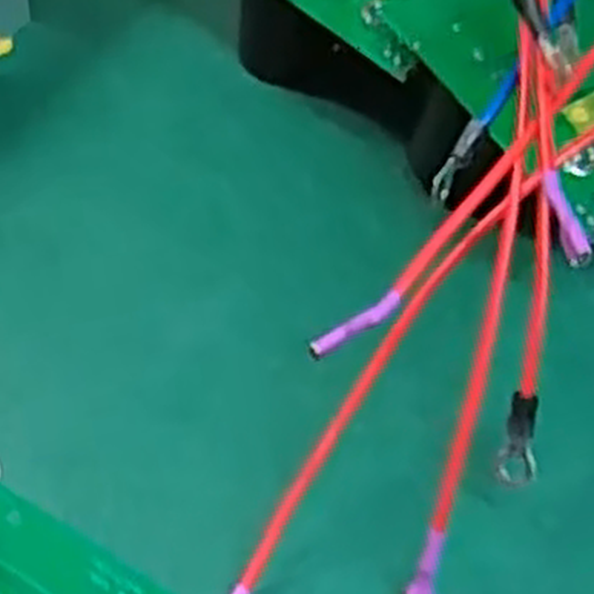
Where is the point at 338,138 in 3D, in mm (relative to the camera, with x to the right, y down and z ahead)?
(16, -63, 451)

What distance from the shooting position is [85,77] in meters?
0.461

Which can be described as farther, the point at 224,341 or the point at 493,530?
the point at 224,341

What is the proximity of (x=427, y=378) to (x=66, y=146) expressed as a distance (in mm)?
167

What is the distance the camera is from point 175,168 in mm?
438

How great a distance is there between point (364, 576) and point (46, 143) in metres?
0.205

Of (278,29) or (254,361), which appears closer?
(254,361)

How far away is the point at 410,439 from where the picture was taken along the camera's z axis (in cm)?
37.1

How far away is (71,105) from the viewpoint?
45.1 centimetres

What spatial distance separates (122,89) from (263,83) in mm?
57

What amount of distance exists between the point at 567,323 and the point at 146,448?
0.481ft

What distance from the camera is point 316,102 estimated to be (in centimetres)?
45.5

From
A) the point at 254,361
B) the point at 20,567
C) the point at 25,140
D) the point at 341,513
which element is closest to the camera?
the point at 20,567

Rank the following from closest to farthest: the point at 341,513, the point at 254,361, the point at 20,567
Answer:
1. the point at 20,567
2. the point at 341,513
3. the point at 254,361

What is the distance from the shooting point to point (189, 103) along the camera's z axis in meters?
0.454

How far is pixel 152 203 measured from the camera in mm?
427

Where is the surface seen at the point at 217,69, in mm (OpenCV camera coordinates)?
(-33, -93, 462)

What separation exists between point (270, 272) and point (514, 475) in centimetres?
11.8

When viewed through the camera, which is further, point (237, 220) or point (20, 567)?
point (237, 220)

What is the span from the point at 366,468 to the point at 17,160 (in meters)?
0.180

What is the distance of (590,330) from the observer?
0.393m

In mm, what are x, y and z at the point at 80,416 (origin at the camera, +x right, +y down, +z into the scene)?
(-70, 38, 372)

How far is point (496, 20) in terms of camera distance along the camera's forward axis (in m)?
0.400
